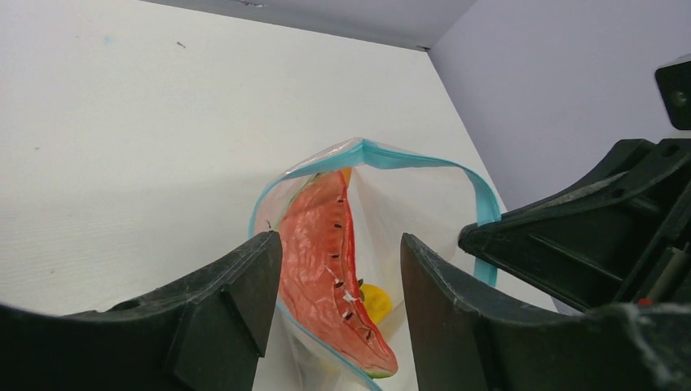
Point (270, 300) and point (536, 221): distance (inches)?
5.7 inches

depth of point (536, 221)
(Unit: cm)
18.9 centimeters

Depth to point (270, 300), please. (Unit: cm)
13.0 centimeters

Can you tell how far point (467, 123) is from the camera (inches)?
32.7 inches

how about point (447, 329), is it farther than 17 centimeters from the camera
No

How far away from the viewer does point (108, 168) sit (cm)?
36.5 centimeters

